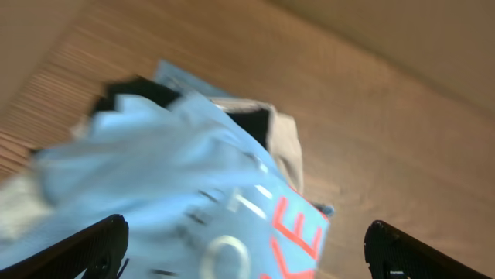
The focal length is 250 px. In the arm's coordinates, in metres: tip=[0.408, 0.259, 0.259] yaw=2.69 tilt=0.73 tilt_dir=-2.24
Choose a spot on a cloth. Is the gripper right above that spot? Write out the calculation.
Cloth: pixel (219, 181)
Spot straight below the gripper: (220, 216)
Gap right in the picture ≈ -0.002 m
Gap up in the picture ≈ 0.028 m
Picture right, in the arm's axes = (cos(yaw), sin(yaw)) = (cos(2.69), sin(2.69)) = (-0.900, 0.436)
Picture up, in the arm's axes = (-sin(yaw), cos(yaw)) = (-0.436, -0.900)
Move = gap right * picture right + gap up * picture up = -0.002 * (-0.900, 0.436) + 0.028 * (-0.436, -0.900) = (-0.010, -0.026) m
Goal = tip + move = (0.408, 0.259) + (-0.010, -0.026) = (0.398, 0.233) m
Length of the move = sqrt((-0.010)^2 + (-0.026)^2) = 0.028 m
Lined up (within 0.02 m)? 0.028 >= 0.02, so no
